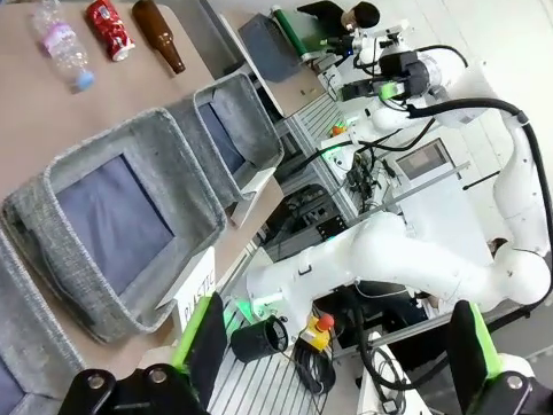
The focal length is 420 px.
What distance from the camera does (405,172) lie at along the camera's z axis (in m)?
2.602

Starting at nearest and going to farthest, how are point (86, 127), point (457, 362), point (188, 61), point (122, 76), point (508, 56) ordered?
point (457, 362) → point (86, 127) → point (122, 76) → point (188, 61) → point (508, 56)

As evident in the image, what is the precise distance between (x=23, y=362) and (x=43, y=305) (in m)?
0.085

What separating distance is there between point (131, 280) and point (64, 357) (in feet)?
0.674

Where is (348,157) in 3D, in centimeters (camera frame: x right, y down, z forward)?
(34.8, -24.4, 200.1)

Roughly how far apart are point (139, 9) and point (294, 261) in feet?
2.220

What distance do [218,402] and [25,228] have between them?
0.530m

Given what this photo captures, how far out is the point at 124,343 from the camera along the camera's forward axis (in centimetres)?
50.2

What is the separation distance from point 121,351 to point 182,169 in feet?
0.968

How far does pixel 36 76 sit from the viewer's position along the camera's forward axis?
1.784 ft

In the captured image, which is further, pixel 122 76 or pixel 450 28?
pixel 450 28

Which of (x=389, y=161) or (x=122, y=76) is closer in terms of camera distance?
(x=122, y=76)

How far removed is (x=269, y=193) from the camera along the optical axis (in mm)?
1028

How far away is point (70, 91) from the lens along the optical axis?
1.965 ft

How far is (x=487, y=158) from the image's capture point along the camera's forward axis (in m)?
3.002

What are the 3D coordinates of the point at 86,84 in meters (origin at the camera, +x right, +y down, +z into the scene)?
(-0.306, -0.195, 0.599)

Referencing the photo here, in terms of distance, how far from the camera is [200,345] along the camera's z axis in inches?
4.64

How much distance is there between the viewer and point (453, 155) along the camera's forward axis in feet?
10.160

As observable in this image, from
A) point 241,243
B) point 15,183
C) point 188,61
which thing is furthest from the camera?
point 188,61

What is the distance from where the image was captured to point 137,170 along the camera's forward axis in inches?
25.28

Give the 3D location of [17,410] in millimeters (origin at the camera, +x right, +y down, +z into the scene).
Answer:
(-270, 206, 333)

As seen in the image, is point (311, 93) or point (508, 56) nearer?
point (311, 93)

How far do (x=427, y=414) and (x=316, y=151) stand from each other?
122.9 centimetres
